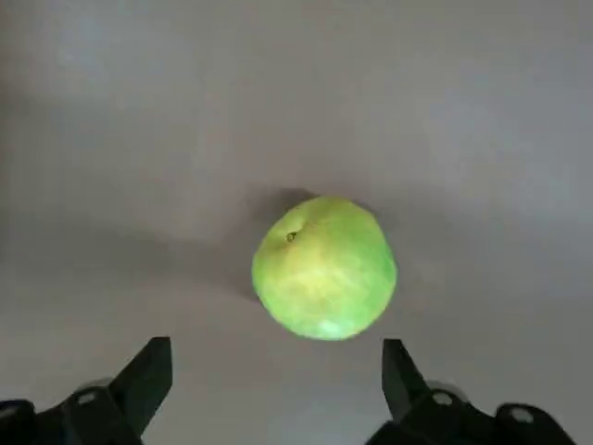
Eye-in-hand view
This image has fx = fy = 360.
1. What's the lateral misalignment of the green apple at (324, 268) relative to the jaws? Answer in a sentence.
To line the gripper up with the green apple at (324, 268), it needs to move 0.02 meters to the right.
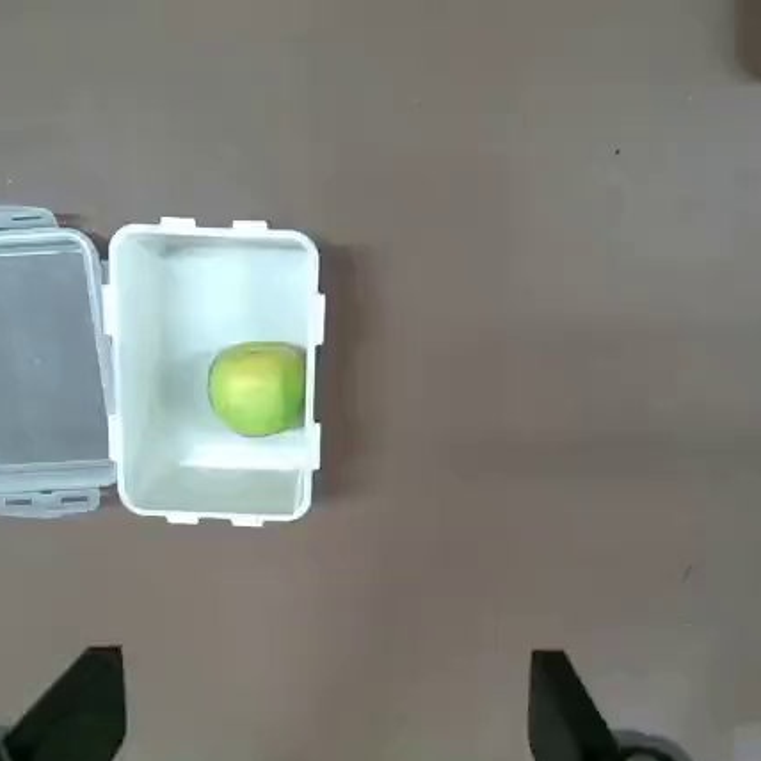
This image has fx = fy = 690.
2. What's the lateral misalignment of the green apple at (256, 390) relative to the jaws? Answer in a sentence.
To line the gripper up with the green apple at (256, 390), it needs to move 0.08 meters to the left.
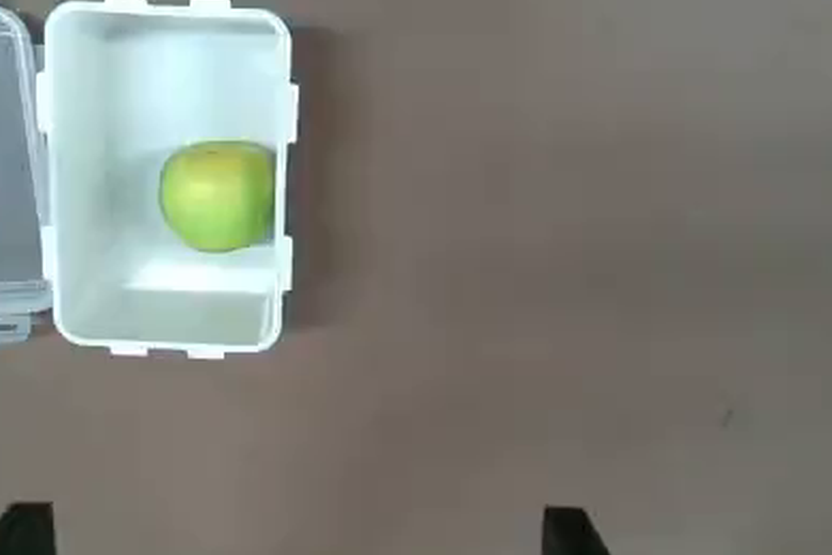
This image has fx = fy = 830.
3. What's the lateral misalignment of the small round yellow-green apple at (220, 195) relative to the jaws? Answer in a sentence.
To line the gripper up with the small round yellow-green apple at (220, 195), it needs to move 0.08 meters to the left.
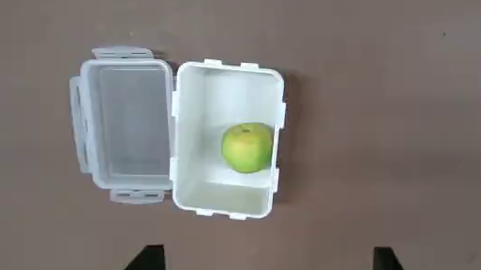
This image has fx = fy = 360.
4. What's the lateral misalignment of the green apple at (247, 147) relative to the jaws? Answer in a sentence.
To line the gripper up with the green apple at (247, 147), it needs to move 0.06 meters to the left.
